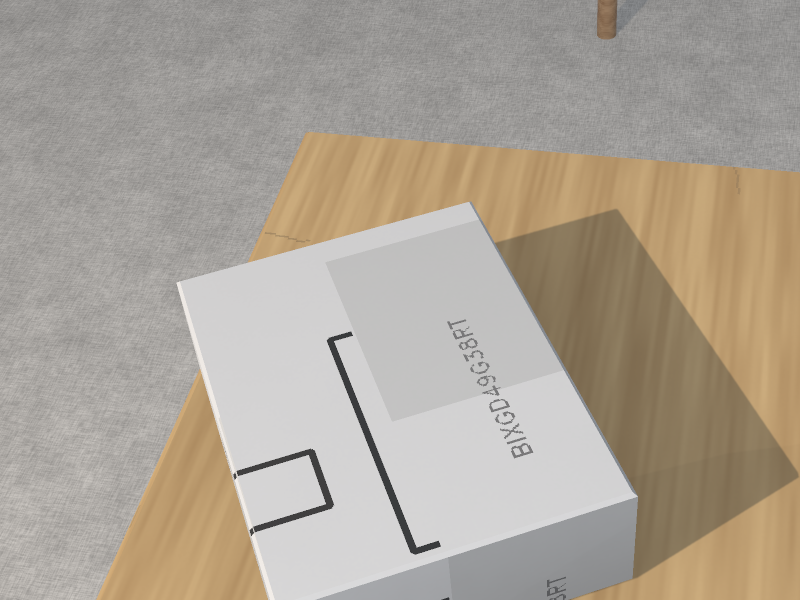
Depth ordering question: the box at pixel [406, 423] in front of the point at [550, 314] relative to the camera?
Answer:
Yes.
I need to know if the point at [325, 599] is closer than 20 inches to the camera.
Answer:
Yes.
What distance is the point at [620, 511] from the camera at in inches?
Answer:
About 9.9 inches.
